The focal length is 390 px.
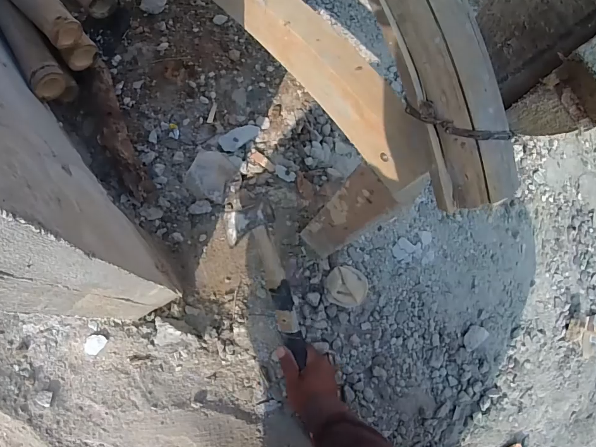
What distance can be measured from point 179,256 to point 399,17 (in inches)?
21.82

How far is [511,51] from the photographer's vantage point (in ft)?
0.625

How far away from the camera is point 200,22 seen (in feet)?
2.279

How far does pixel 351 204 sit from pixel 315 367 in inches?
9.87

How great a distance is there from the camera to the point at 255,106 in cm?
70.5

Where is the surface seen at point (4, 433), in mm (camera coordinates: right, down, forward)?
(-515, 364, 472)

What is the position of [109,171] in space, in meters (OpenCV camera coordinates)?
(-0.341, -0.106, 0.660)

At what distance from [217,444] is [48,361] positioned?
1.053ft

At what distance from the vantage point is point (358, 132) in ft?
1.092

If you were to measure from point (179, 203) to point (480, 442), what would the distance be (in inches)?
29.52

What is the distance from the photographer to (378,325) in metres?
0.668

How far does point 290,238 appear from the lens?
672mm

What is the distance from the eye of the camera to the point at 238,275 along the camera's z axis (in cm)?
64.6

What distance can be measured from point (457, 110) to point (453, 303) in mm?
591

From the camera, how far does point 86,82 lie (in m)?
0.668

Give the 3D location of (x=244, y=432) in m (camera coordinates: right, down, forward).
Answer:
(-0.078, 0.340, 0.567)

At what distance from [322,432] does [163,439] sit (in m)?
0.267

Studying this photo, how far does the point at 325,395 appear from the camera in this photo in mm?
494
